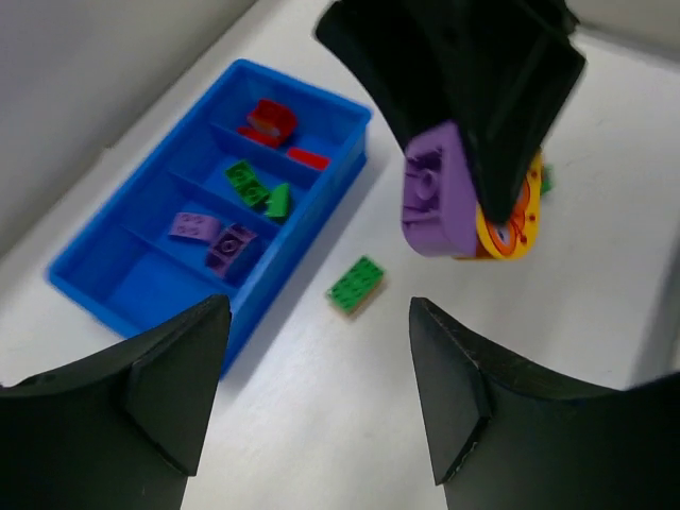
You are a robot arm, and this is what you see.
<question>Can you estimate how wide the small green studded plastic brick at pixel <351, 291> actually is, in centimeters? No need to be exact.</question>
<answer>Approximately 3 centimeters.</answer>
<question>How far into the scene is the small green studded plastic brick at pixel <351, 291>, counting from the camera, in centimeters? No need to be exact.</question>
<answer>Approximately 45 centimeters.</answer>
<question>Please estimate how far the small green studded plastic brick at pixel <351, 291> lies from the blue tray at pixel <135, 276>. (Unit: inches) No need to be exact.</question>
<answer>Approximately 10 inches.</answer>
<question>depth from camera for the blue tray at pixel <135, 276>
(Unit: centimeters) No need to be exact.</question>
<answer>Approximately 50 centimeters.</answer>
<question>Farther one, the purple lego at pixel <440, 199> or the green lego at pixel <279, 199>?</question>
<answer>The green lego.</answer>
